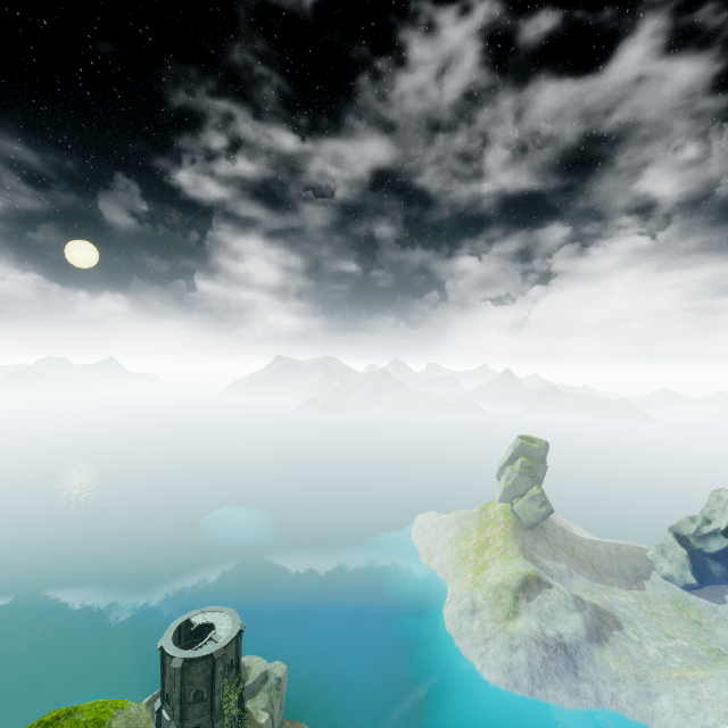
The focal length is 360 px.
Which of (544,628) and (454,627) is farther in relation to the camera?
(454,627)

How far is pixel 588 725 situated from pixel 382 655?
2775 cm

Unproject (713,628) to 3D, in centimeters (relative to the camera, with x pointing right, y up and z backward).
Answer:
(5177, -3914, -5388)

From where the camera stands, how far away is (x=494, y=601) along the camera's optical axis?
56.2 meters

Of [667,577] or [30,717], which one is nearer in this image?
[30,717]

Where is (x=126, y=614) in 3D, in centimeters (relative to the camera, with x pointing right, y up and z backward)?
(-4708, -4978, -7225)

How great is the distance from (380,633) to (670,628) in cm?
4406

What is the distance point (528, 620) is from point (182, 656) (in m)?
45.4

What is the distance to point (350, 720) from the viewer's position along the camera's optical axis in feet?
159

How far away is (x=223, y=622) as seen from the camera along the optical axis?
119ft

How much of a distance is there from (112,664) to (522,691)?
6549cm

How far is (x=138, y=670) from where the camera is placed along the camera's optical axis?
61.5 m

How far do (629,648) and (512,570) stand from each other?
16366mm

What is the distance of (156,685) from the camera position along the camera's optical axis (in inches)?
2146

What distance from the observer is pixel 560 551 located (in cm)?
6912

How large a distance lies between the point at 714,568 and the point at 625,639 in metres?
23.2

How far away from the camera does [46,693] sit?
53.6m

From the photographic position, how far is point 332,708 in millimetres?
49375

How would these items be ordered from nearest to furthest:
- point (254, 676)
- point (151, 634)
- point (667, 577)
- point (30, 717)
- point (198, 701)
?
1. point (198, 701)
2. point (254, 676)
3. point (30, 717)
4. point (667, 577)
5. point (151, 634)

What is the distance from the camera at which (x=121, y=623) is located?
70125mm

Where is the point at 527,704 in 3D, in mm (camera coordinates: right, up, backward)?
(20012, -41766, -44625)

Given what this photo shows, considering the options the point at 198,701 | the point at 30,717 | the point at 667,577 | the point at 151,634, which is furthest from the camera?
the point at 151,634
